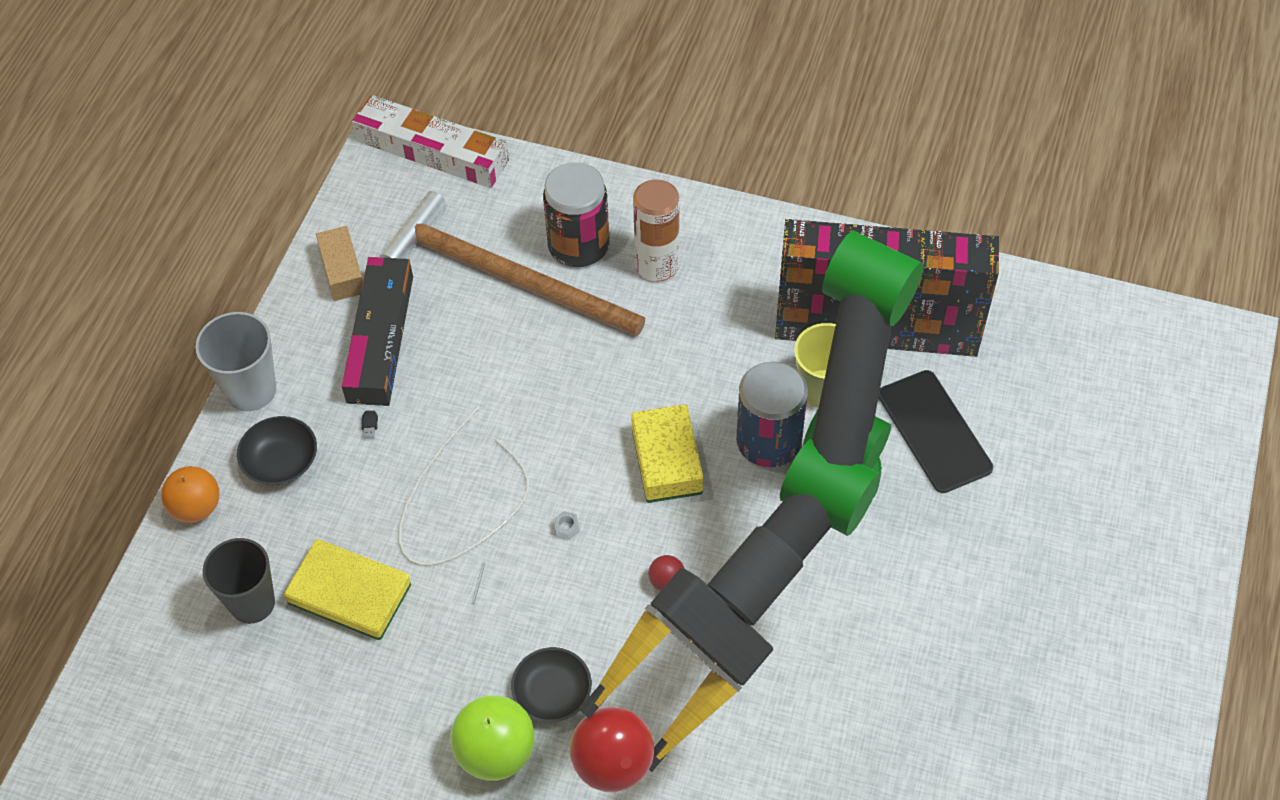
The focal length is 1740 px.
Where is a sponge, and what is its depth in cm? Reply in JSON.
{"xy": [348, 589], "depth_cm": 184.4}
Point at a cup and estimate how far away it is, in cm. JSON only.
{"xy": [240, 577], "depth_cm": 185.7}
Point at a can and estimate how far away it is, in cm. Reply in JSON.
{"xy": [656, 230], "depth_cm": 199.6}
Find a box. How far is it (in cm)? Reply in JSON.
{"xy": [340, 262], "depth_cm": 206.6}
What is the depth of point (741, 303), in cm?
206.5
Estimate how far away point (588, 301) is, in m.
2.04
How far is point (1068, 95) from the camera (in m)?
3.24
